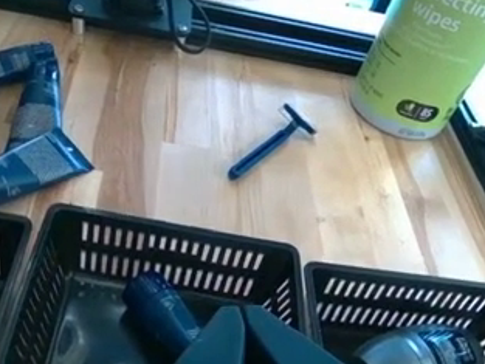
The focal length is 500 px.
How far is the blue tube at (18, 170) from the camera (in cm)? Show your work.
Actual size: about 3.5 cm
Endpoints: (11, 150), (27, 194)
Size in pixels = sqrt((27 - 11)^2 + (194 - 150)^2) = 47 px
Depth = focal length * actual size / size in pixels = 500 * 3.5 / 47 = 37.2 cm
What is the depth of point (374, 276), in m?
0.314
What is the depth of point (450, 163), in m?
0.500
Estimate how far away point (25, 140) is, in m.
0.384
